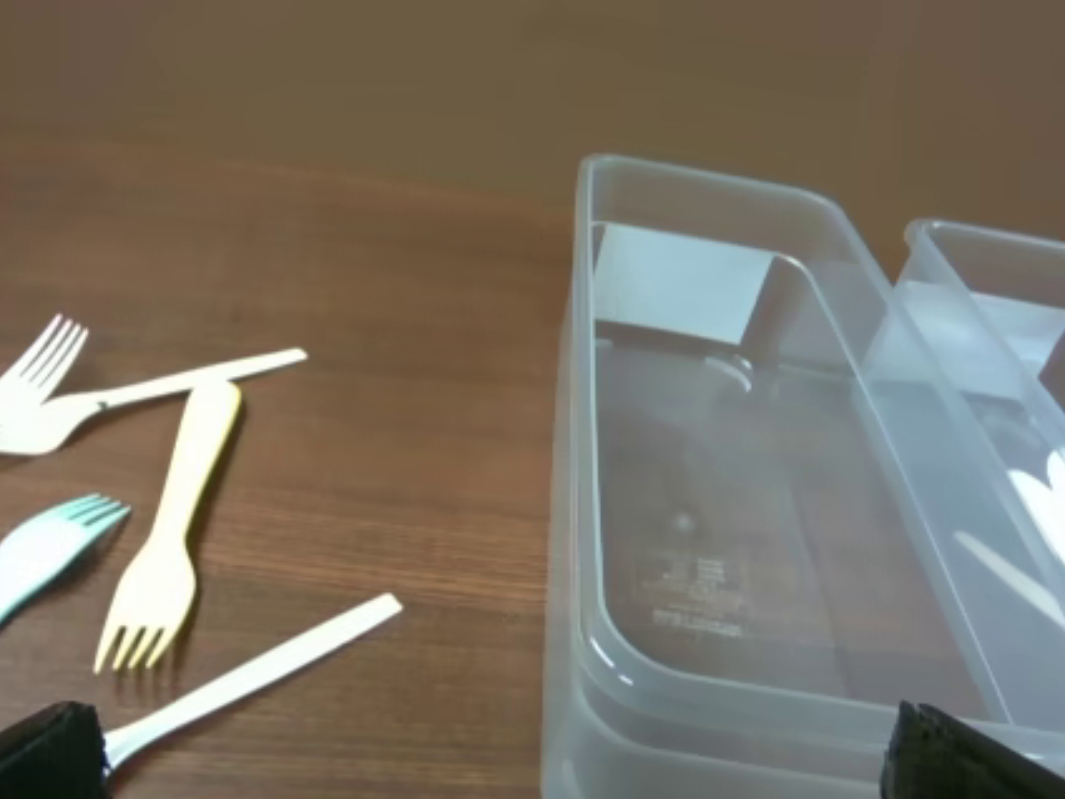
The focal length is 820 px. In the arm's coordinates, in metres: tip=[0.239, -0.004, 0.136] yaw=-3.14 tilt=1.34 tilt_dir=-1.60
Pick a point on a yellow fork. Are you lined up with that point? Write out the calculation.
Yellow fork: pixel (174, 538)
Going straight down, the gripper lands: below the image
Error right in the image ≈ -0.099 m
Error up in the image ≈ 0.159 m
Image right, in the arm's axes = (cos(yaw), sin(yaw)) = (cos(-3.14), sin(-3.14)) = (-1.000, -0.002)
Image up, in the arm's axes = (-sin(yaw), cos(yaw)) = (0.002, -1.000)
Move = error right × image right + error up × image up = -0.099 × (-1.000, -0.002) + 0.159 × (0.002, -1.000) = (0.099, -0.159) m
Goal = tip + move = (0.239, -0.004) + (0.099, -0.159) = (0.338, -0.163) m
Distance to move = √(0.099² + (-0.159)²) = 0.187 m
Lined up (within 0.02 m)? 0.187 ≥ 0.02, so no
